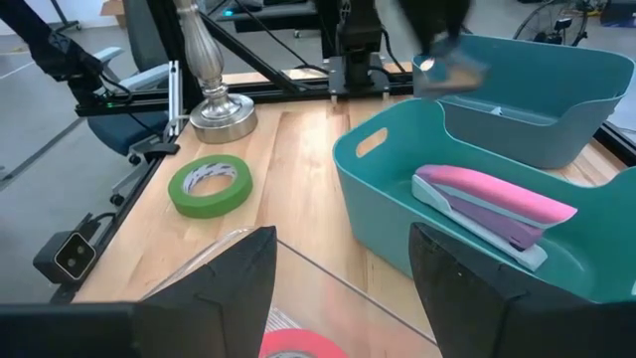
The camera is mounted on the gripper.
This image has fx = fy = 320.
Straight-line range from the fingertips to the teal bin @ (588, 245): 36.0 cm.
With the gripper as reference, the red roll @ (299, 341) sits to the left.
Right now, the pink stapler is 29.3 cm from the gripper tips.
To line up with the green tape roll @ (213, 205), the gripper must shift left.
